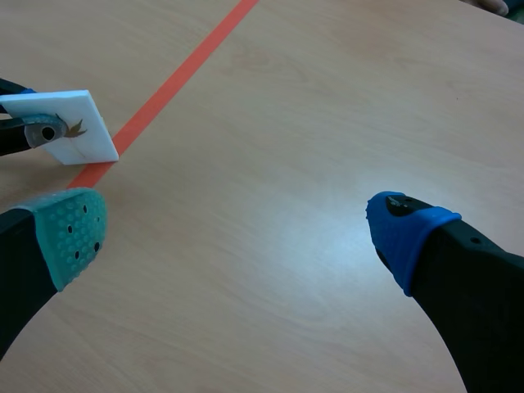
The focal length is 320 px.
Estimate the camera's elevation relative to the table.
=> 29 centimetres
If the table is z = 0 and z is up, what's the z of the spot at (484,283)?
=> 23 centimetres
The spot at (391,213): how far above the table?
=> 20 centimetres
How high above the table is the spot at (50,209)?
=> 20 centimetres
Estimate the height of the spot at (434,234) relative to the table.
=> 22 centimetres
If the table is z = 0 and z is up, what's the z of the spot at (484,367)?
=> 22 centimetres
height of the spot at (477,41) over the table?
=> 0 centimetres
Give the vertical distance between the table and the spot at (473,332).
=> 22 centimetres
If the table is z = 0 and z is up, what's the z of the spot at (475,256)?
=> 23 centimetres
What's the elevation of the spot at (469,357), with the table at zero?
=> 21 centimetres
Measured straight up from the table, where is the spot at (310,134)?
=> 0 centimetres
